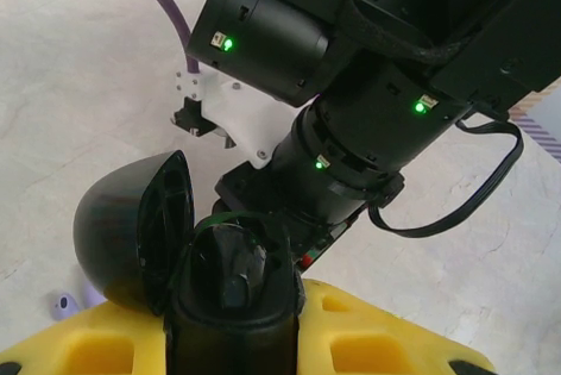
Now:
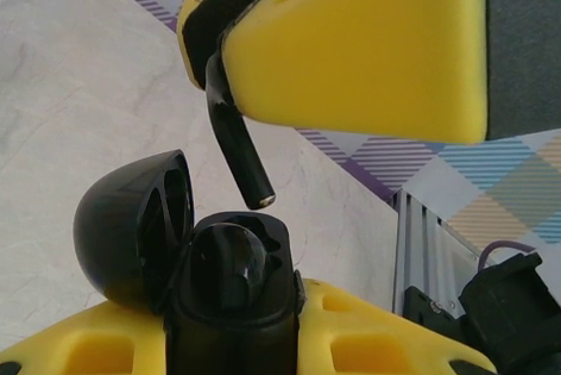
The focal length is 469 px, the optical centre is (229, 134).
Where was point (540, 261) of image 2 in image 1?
out of view
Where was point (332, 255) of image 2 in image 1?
[536, 251]
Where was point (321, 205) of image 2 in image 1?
[531, 200]
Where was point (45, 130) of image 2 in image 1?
hidden
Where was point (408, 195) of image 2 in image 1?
out of view
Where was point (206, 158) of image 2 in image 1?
hidden
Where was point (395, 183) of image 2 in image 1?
out of view
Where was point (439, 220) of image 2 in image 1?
out of view
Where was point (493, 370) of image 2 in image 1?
on the gripper
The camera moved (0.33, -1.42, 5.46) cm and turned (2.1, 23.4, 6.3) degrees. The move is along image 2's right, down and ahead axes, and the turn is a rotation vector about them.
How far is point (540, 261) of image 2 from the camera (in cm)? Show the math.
Same point in image 1: out of view, so can't triangulate
Depth by eye ≈ 36.2 cm
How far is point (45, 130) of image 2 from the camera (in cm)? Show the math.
Same point in image 1: hidden, so can't triangulate
Depth by eye ≈ 39.4 cm
